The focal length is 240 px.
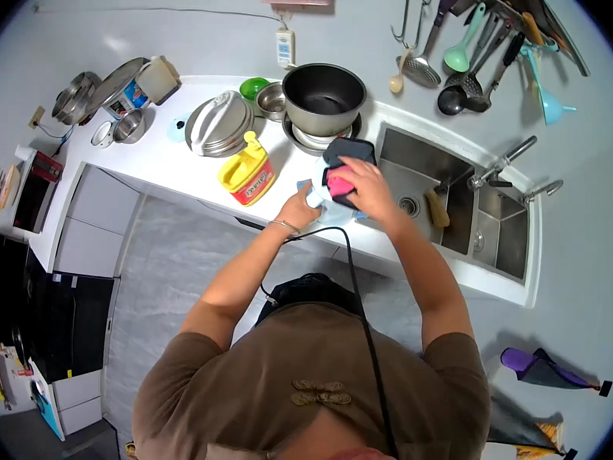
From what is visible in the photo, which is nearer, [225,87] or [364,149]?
[364,149]

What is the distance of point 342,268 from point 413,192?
0.80m

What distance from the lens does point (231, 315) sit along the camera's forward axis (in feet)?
1.24

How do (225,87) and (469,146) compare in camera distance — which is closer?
(469,146)

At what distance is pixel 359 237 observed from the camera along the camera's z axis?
721 millimetres

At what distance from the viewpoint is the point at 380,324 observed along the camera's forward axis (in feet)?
4.21

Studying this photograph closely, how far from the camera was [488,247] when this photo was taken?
0.85m

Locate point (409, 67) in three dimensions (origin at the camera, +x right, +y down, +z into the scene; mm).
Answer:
(308, -485, 529)

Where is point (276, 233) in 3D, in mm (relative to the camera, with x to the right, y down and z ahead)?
(-58, 7, 453)

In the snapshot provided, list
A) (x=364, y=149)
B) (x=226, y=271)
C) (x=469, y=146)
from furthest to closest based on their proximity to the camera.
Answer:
1. (x=469, y=146)
2. (x=364, y=149)
3. (x=226, y=271)

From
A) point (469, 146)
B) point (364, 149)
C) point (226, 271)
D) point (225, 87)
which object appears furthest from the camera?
point (225, 87)

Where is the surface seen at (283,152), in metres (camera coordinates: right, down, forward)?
(-0.079, -0.263, 0.773)

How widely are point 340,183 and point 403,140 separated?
73.0cm

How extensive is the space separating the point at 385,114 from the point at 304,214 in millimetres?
615

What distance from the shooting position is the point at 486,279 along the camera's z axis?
0.64 meters

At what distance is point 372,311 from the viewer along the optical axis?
131.3cm

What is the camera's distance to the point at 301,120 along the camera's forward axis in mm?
621

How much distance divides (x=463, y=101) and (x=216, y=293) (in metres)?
0.81

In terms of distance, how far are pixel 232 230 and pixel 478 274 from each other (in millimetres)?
1353

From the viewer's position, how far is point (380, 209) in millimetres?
433

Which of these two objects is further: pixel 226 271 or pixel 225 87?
pixel 225 87

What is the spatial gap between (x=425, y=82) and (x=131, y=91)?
1.24m

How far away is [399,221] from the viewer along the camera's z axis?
41.5 cm
